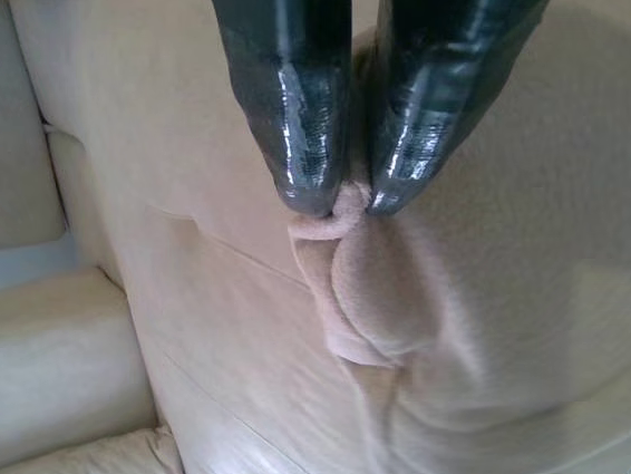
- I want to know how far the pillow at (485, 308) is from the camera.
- It's about 11.3 cm away.
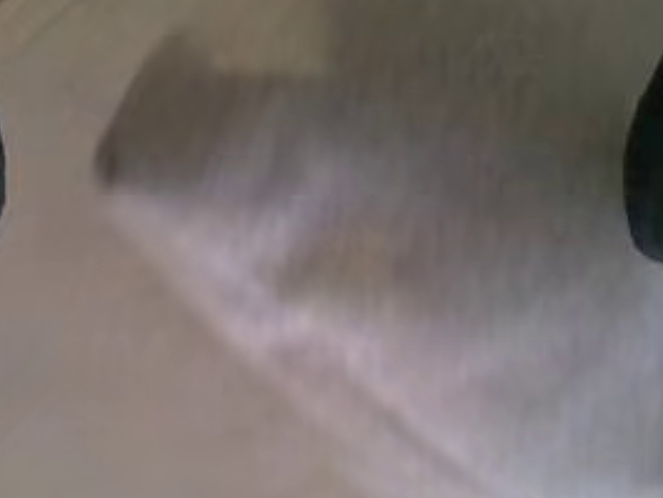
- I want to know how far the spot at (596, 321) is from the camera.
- It's about 11.3 cm away.
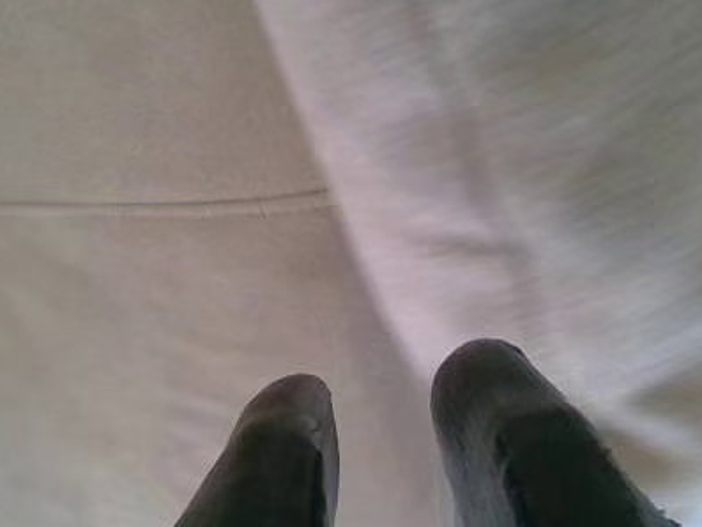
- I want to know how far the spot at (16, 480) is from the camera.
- It's about 46.5 cm away.
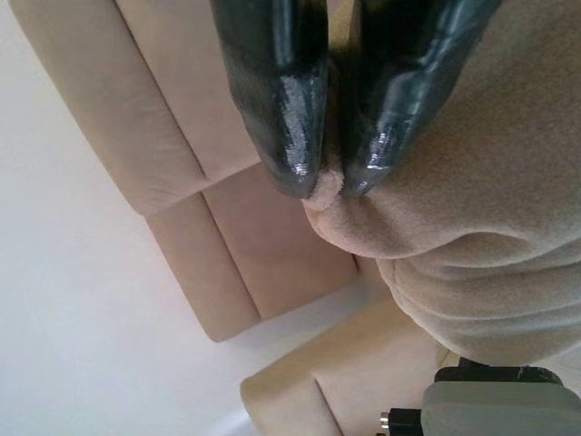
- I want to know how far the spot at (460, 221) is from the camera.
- It's about 9.7 cm away.
